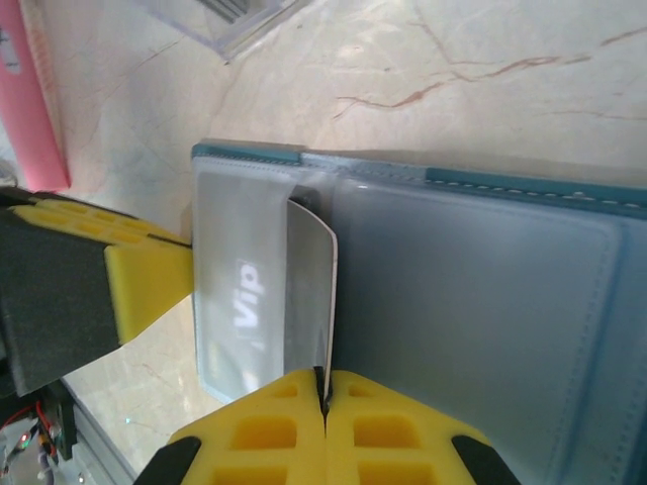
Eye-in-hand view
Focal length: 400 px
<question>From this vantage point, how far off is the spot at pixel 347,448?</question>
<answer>6.0 cm</answer>
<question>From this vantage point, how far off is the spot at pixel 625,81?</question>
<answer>6.7 cm</answer>
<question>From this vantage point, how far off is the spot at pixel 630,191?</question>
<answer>6.8 cm</answer>
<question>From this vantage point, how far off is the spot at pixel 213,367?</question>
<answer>16.0 cm</answer>
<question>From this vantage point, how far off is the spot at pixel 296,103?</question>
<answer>11.7 cm</answer>
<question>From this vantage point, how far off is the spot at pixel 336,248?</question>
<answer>9.8 cm</answer>
